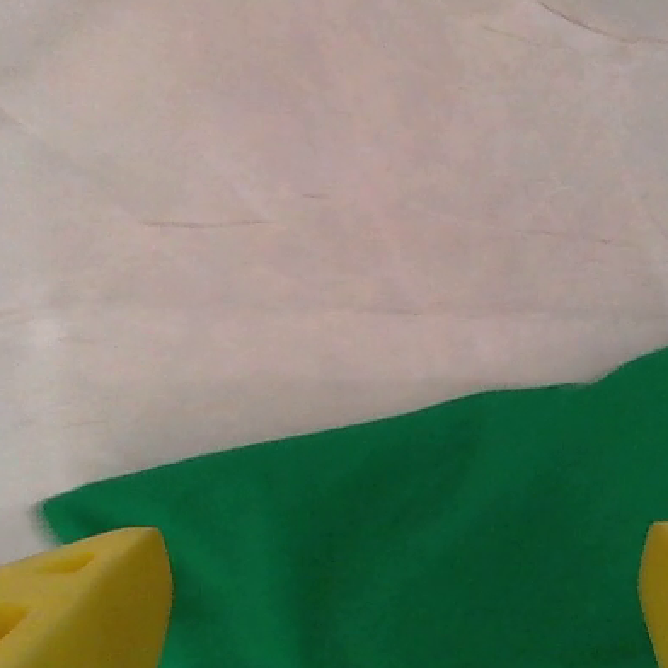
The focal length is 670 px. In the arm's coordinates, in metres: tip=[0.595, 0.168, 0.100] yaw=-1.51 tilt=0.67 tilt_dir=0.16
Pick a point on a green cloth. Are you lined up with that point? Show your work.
Green cloth: at (431, 561)
Where the gripper would land if lowered straight down: (425, 515)
Offset right in the picture ≈ 0.002 m
Offset up in the picture ≈ -0.010 m
Picture right, in the arm's axes = (cos(yaw), sin(yaw)) = (cos(-1.51), sin(-1.51)) = (0.061, -0.998)
Picture up, in the arm's axes = (-sin(yaw), cos(yaw)) = (0.998, 0.061)
Move = offset right × picture right + offset up × picture up = 0.002 × (0.061, -0.998) + (-0.010) × (0.998, 0.061) = (-0.010, -0.003) m
Goal = tip + move = (0.595, 0.168) + (-0.010, -0.003) = (0.585, 0.165) m
Distance to move = √((-0.010)² + (-0.003)²) = 0.010 m
Lined up (within 0.02 m)? 0.010 < 0.02, so yes
